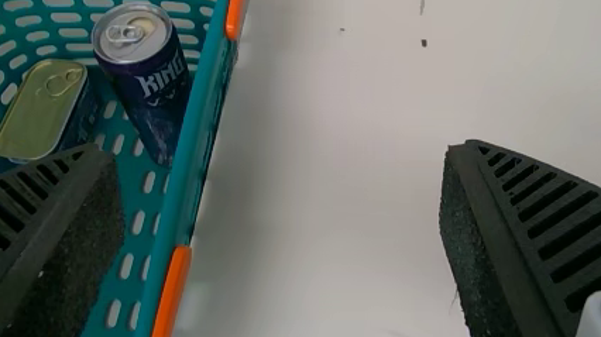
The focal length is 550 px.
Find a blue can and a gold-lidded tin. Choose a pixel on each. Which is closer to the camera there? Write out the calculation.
Blue can: pixel (138, 50), depth: about 36.8 cm
Gold-lidded tin: pixel (54, 109), depth: about 46.9 cm
Depths: 36.8 < 46.9
Closer to the camera: blue can
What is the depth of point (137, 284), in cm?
43.7
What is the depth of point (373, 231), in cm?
31.3
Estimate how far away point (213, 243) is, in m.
0.310
